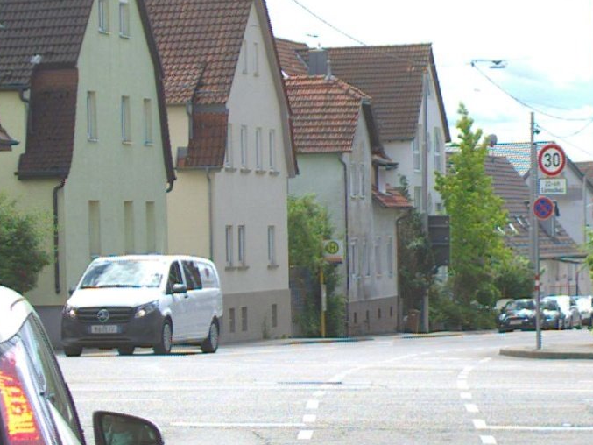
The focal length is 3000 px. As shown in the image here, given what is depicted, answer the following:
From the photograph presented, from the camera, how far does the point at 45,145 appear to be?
77050 millimetres

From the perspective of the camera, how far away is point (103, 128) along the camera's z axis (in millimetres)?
77952

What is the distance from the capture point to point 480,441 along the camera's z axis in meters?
26.5

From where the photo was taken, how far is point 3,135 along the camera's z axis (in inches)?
2730

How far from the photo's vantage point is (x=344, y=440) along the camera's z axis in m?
26.4

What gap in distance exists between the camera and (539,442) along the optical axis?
87.4 ft

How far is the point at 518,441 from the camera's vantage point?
2660cm

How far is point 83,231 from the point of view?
7675cm

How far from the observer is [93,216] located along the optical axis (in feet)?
252
